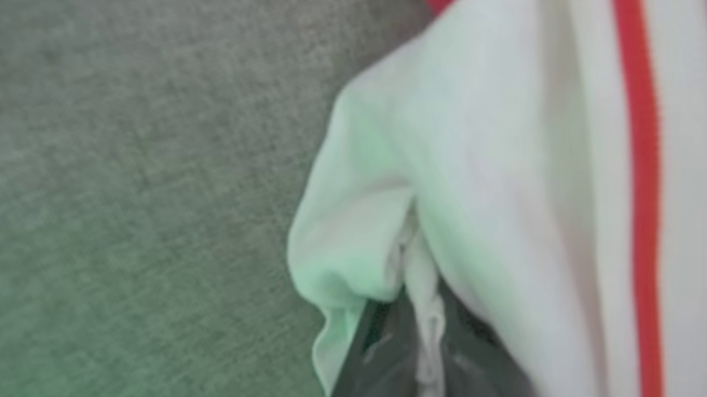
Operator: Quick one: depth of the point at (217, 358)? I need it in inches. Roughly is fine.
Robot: about 4 inches
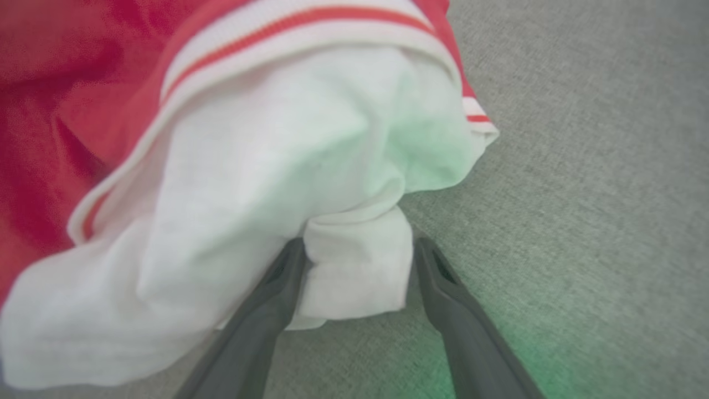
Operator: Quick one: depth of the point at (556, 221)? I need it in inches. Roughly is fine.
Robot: about 4 inches
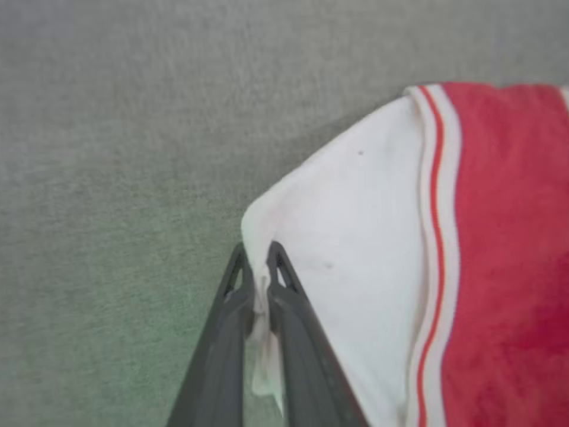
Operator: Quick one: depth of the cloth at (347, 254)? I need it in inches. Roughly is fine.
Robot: about 5 inches
